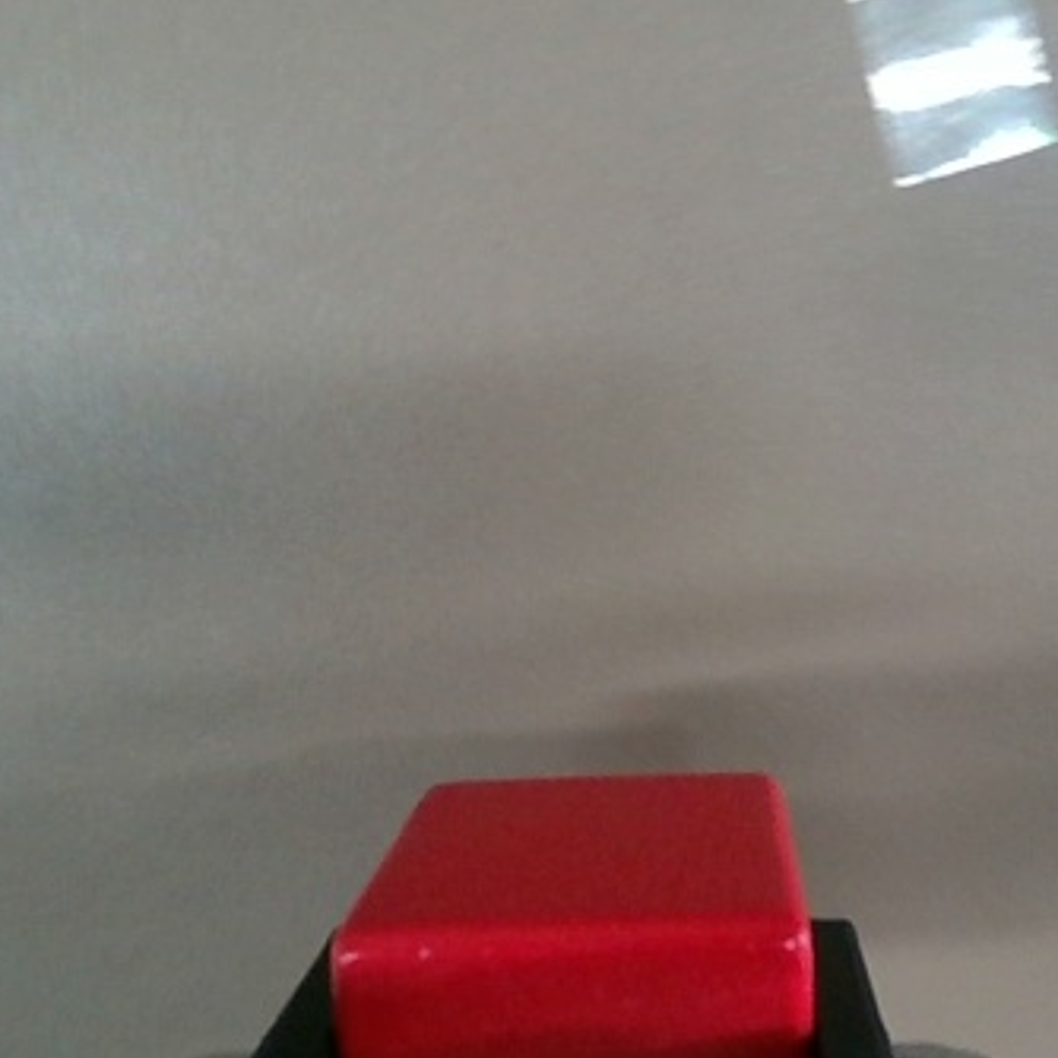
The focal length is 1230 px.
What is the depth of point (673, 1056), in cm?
12.6
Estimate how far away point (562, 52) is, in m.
0.187
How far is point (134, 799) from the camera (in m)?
0.214
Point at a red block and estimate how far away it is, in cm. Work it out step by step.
Position in the image: (574, 958)
Opposite edges: (340, 1021), (812, 1021)
Span in the image = 812 - 340 = 472 px
Physical span: about 4.8 cm
Distance from the camera = focal length * physical span / span in the image = 1230 * 4.8 / 472 = 12.5 cm
